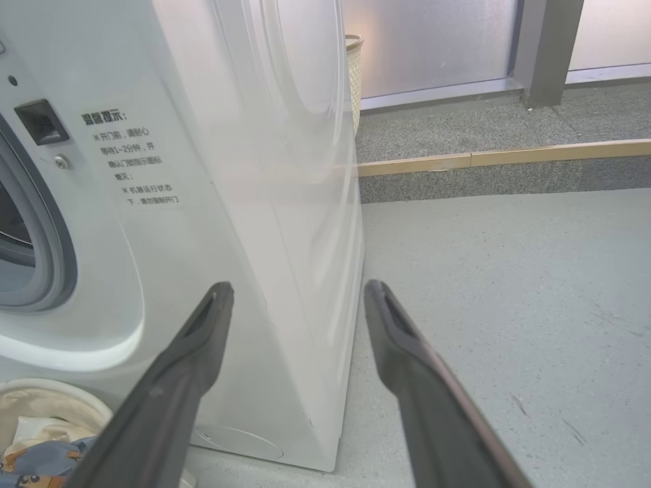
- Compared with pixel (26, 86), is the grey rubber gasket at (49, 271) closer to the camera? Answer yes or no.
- No.
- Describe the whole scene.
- A white front-loading washing machine with its door open stands on a pale grey floor, with a basket holding fabric in front of it. Behind it is a raised grey ledge with a tan edge strip, a light woven-looking basket and frosted panels. Two dark grey gripper fingers reach in from the bottom of the view.
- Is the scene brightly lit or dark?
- Brightly lit
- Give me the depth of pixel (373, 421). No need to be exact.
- 49 cm.
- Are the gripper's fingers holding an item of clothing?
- No, they are empty
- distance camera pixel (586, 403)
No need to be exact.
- 47 cm.
